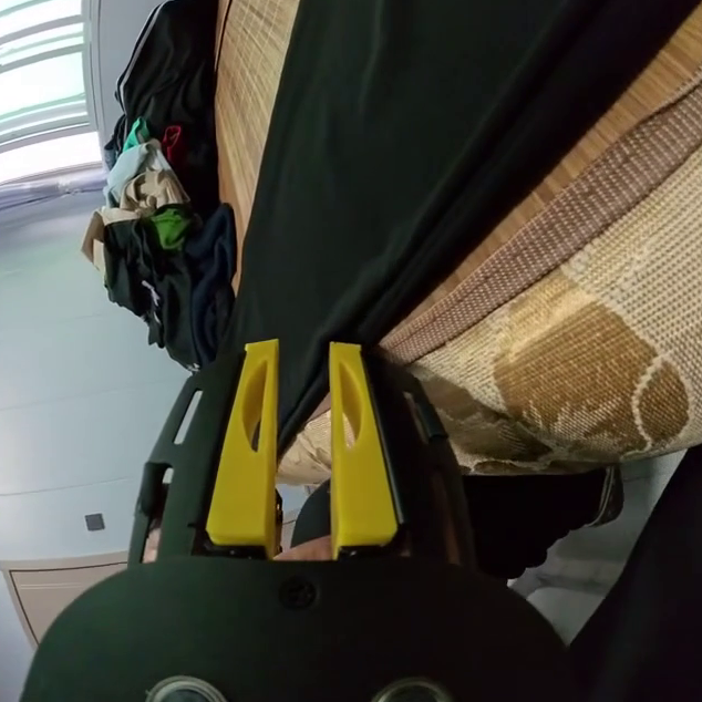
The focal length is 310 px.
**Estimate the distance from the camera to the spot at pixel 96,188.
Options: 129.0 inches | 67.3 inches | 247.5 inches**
67.3 inches

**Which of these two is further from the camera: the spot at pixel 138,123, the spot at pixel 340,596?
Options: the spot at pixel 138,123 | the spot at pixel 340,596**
the spot at pixel 138,123

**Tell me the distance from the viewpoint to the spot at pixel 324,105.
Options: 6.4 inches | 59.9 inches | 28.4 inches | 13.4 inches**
6.4 inches

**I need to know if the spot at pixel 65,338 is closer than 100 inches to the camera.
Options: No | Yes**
Yes

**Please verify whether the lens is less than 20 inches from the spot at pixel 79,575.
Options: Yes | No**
No

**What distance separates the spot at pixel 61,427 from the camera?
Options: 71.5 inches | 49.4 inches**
49.4 inches

